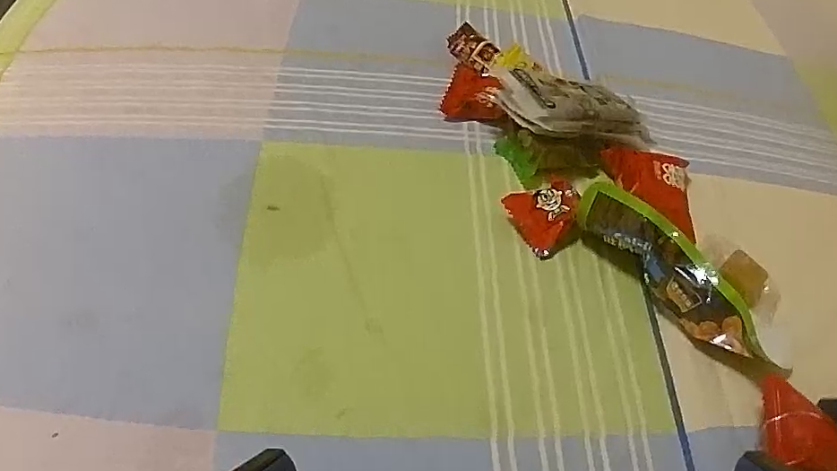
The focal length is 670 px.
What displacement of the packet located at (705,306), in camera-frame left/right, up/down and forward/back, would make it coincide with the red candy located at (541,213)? left: 6.8 centimetres / up: 4.1 centimetres / forward: 2.7 centimetres
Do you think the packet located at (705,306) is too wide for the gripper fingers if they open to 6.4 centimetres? no
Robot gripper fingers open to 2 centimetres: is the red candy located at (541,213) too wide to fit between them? yes
